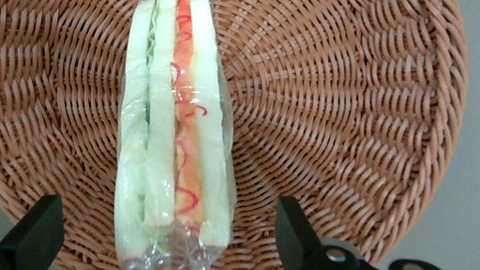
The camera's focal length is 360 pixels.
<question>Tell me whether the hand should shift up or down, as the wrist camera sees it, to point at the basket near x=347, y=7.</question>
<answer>up</answer>
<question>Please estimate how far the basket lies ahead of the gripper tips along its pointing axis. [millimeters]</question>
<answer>approximately 90 mm</answer>
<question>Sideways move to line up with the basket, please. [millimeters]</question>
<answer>right by 110 mm</answer>
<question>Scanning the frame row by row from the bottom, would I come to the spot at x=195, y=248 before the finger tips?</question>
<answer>yes</answer>
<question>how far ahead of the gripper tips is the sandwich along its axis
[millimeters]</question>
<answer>approximately 8 mm</answer>
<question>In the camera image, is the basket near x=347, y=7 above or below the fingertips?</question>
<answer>above</answer>
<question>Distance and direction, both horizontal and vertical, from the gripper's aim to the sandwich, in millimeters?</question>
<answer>right by 0 mm, up by 27 mm</answer>
